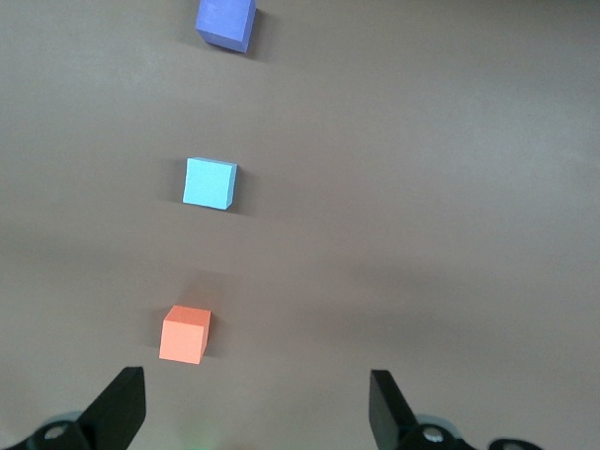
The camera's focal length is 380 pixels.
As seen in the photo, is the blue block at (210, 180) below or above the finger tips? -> In the photo, the blue block at (210, 180) is above the finger tips.
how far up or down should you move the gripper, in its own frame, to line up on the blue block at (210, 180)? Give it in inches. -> Move 3.8 in up.
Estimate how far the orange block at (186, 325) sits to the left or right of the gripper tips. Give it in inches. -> Best guess: 5.2 in to the left.
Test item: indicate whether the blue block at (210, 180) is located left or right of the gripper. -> Looks like left.
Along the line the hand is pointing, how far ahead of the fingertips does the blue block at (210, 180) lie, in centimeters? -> Estimated 35.4 cm.
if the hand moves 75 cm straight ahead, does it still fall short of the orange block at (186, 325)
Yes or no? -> No.
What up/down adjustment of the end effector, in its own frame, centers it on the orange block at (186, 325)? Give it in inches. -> It's 4.4 in down in the gripper's frame.
